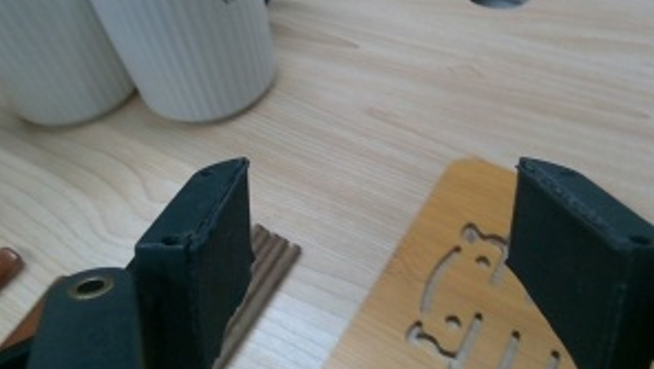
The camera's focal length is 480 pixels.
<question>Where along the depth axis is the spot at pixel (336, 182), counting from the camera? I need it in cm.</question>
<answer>24.6 centimetres</answer>
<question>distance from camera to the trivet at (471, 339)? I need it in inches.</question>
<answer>7.5 inches</answer>
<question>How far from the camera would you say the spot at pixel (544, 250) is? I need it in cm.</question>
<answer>8.9 centimetres</answer>
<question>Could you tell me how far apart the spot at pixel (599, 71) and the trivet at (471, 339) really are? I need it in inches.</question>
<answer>7.4 inches</answer>
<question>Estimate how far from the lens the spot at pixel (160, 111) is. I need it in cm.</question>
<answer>28.0 centimetres</answer>
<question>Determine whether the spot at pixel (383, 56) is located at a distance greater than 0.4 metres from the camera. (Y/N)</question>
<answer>N</answer>
